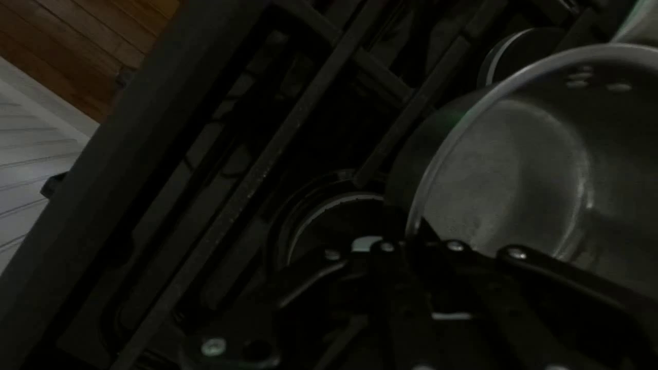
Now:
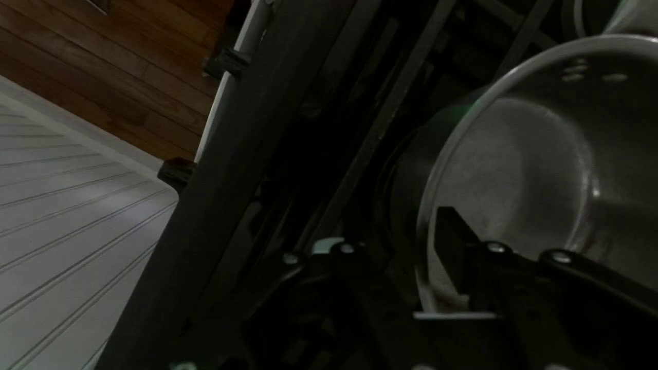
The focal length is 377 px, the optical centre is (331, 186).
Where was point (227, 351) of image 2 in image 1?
on the gripper
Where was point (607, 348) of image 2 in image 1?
on the gripper
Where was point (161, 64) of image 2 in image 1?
[136, 42]
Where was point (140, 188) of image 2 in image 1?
hidden
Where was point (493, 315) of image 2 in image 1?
on the gripper
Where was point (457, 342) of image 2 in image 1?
on the gripper
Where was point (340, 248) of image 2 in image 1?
on the gripper
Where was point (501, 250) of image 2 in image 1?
on the gripper
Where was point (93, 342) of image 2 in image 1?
out of view
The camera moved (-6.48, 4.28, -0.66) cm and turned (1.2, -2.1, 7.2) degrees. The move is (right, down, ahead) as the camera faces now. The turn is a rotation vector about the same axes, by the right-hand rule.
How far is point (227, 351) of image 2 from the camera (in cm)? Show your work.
Match in image 1: it moves with the camera, so can't triangulate
Depth by eye ≈ 8.3 cm
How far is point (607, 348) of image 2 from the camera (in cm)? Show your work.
Match in image 1: it moves with the camera, so can't triangulate
Depth by eye ≈ 10.5 cm
